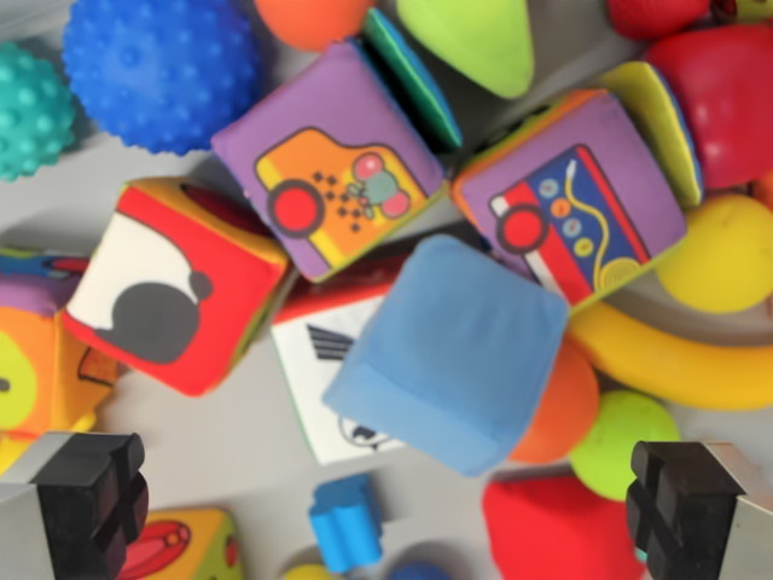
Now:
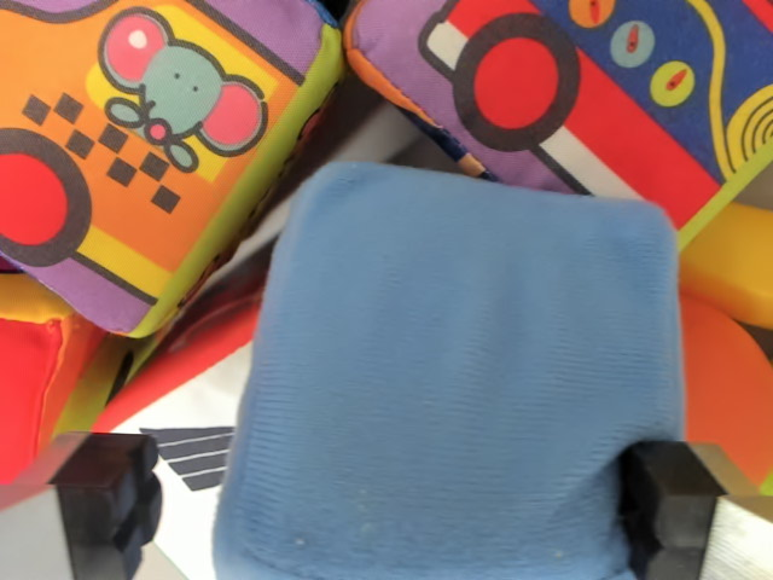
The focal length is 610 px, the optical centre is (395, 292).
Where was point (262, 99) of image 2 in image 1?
[410, 201]
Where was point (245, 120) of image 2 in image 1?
[400, 206]
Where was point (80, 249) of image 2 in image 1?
[310, 237]
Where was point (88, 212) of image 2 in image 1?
[322, 223]
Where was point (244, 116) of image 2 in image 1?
[400, 205]
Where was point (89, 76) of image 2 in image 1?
[345, 171]
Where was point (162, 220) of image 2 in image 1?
[350, 236]
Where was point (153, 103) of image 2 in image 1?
[366, 189]
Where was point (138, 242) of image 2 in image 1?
[336, 242]
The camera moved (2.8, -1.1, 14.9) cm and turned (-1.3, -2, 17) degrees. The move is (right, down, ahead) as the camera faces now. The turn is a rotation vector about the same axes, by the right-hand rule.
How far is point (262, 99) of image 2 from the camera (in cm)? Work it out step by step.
Same point in image 1: (410, 201)
Lens distortion: small
With the camera's turn undone = (410, 201) rotated by (1.3, 2, -17) degrees = (402, 183)
Shift in x = 402 - 262 = 140 px
Pixels from centre = 402 - 395 = 7 px
Depth = (focal length × move right - pixels from centre × move ahead) / shift = (610 × 2.8 - 7 × 14.9) / 140 = (1708 - 104.3) / 140 = 1603.7 / 140 = 11.5 cm
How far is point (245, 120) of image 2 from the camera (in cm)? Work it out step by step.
Same point in image 1: (400, 206)
Lens distortion: small
With the camera's turn undone = (400, 206) rotated by (1.3, 2, -17) degrees = (394, 191)
Shift in x = 394 - 245 = 149 px
Pixels from centre = 394 - 395 = -1 px
Depth = (focal length × move right - pixels from centre × move ahead) / shift = (610 × 2.8 - (-1) × 14.9) / 149 = (1708 - (-14.9)) / 149 = 1722.9 / 149 = 11.6 cm
